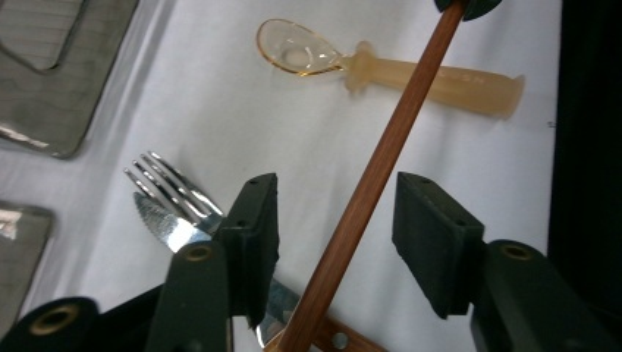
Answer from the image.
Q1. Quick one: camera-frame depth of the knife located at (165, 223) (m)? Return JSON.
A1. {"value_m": 0.152}

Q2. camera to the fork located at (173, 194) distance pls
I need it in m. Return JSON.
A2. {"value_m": 0.163}

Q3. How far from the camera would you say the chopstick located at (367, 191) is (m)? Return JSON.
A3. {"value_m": 0.076}

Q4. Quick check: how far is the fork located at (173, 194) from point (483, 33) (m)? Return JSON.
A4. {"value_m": 0.182}

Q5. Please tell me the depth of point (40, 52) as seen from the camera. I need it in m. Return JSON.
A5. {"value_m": 0.147}

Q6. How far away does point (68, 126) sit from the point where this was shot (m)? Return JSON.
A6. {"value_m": 0.167}

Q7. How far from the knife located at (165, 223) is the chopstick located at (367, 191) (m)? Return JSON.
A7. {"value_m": 0.114}

